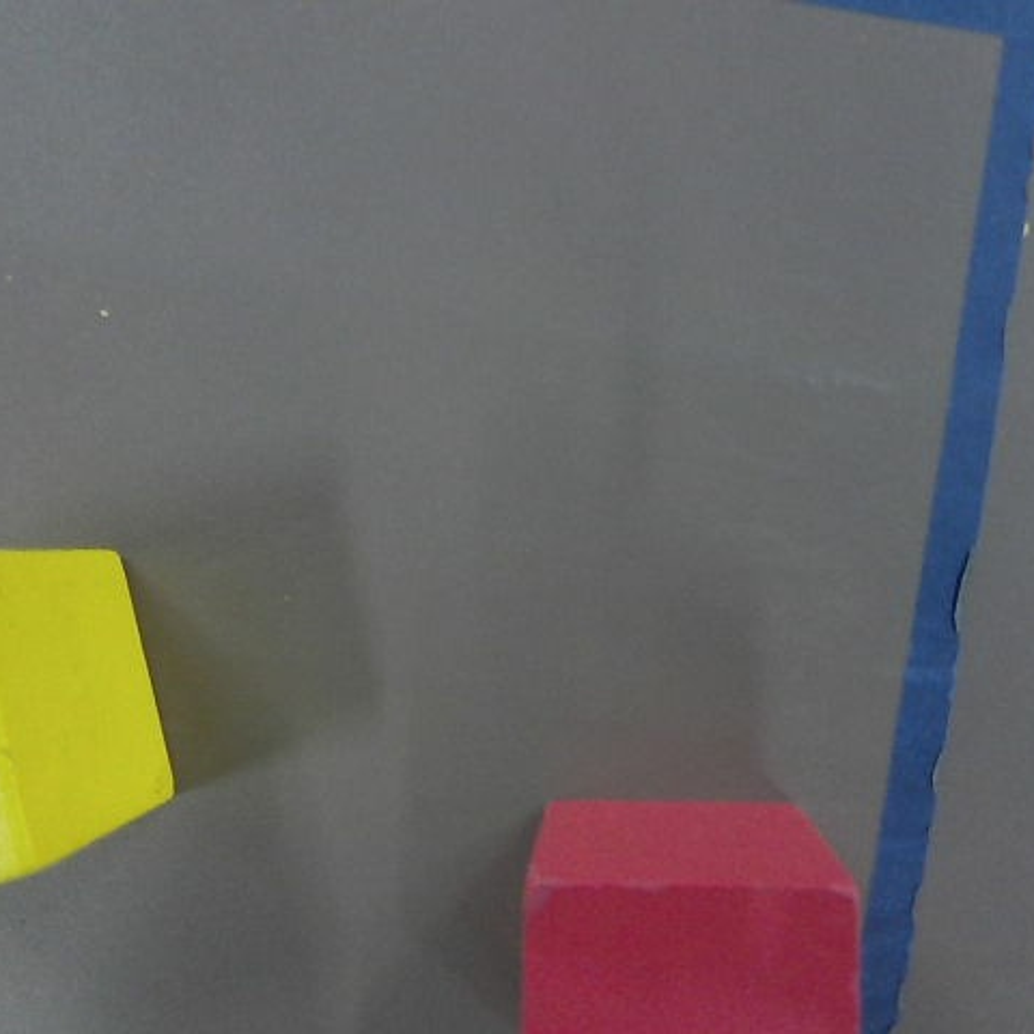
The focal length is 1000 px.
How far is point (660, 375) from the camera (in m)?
0.199
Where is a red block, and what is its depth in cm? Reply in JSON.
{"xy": [677, 916], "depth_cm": 14.7}
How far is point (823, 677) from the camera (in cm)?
19.7
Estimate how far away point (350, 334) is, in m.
0.200
